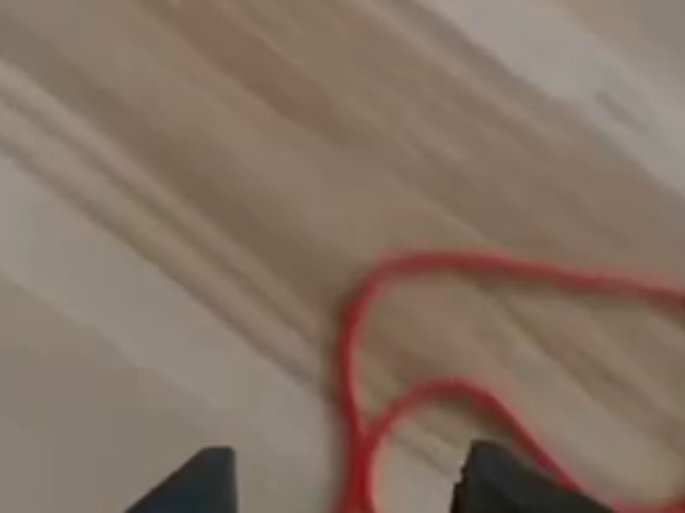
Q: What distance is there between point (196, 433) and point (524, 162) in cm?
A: Around 7.3 cm
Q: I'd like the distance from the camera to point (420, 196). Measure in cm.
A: Around 14.6 cm
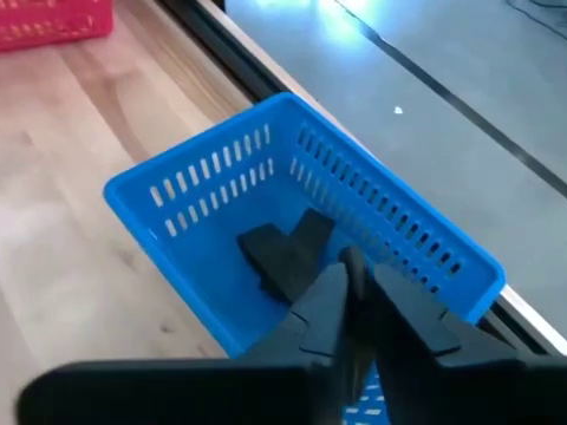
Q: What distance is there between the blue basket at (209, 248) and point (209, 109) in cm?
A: Around 11.9 cm
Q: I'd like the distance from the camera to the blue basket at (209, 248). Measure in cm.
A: Around 22.0 cm
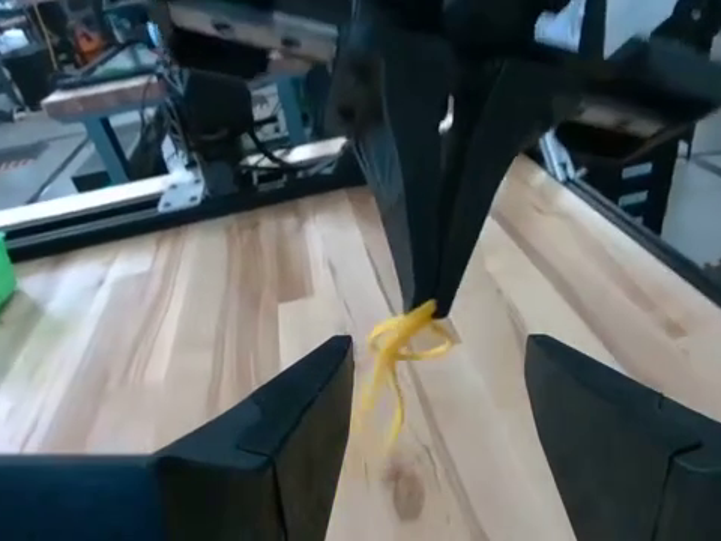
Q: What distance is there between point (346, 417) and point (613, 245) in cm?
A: Around 38.8 cm
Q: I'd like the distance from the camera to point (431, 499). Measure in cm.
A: Around 25.6 cm
